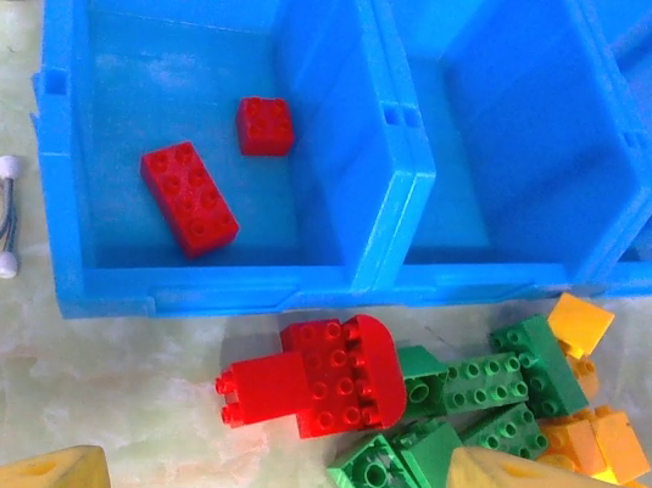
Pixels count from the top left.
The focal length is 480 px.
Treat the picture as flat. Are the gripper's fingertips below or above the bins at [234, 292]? below
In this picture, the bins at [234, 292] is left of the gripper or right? left
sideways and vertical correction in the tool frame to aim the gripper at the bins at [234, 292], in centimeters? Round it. left: 2 cm / down: 4 cm
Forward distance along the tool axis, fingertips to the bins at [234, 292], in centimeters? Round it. 14 cm
